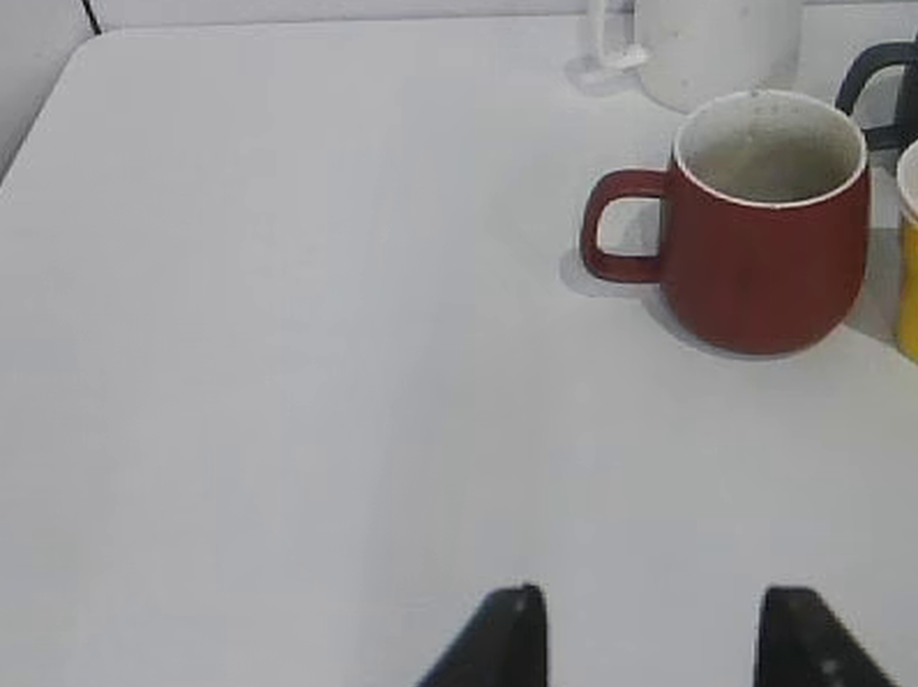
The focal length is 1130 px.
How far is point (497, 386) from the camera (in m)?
0.468
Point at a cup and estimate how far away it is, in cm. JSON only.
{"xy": [778, 217], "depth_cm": 42.6}
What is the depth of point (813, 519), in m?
0.419
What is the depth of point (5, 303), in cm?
50.7
